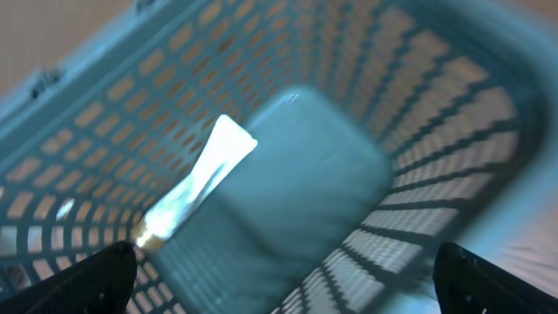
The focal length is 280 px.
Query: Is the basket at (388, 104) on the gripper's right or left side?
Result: right
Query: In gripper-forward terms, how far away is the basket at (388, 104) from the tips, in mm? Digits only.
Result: 251
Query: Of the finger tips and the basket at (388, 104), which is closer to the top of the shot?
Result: the basket at (388, 104)
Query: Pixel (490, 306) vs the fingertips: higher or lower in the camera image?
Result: lower
